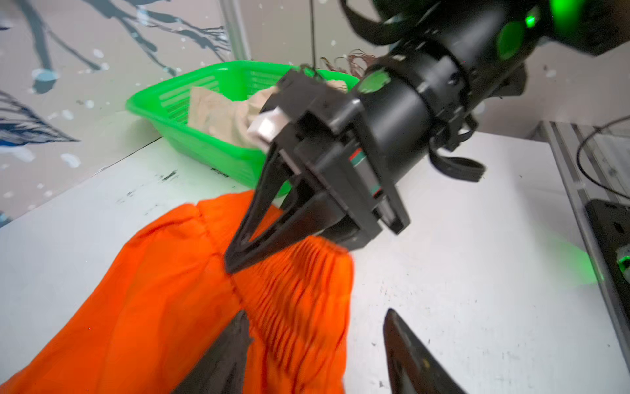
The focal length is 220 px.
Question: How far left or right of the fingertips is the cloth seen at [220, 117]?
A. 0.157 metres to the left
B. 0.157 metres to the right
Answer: A.

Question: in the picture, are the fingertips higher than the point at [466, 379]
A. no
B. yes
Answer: B.

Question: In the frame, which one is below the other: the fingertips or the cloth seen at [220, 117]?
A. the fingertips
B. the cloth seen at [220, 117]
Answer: A.

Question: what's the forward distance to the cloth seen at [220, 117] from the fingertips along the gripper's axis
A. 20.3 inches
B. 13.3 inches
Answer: B.

